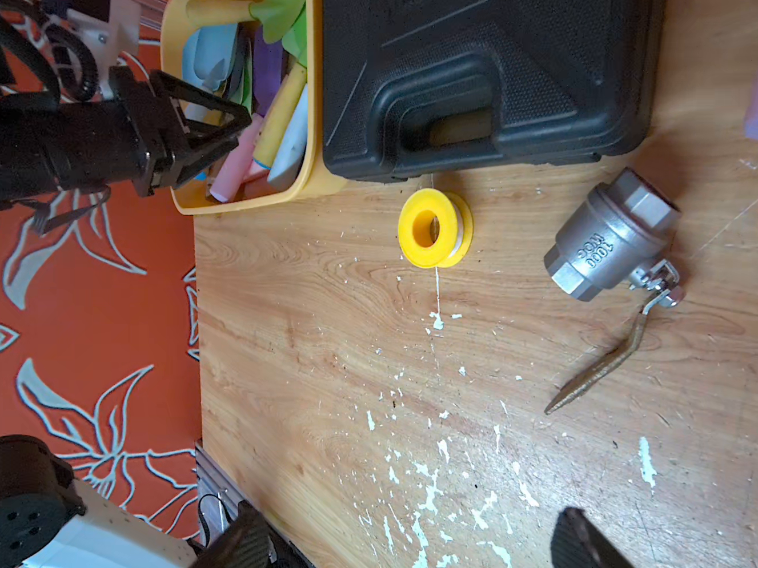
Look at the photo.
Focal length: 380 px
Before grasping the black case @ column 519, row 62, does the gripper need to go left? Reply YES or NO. NO
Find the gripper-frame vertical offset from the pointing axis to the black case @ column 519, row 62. up 0.107 m
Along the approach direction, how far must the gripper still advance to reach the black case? 0.172 m
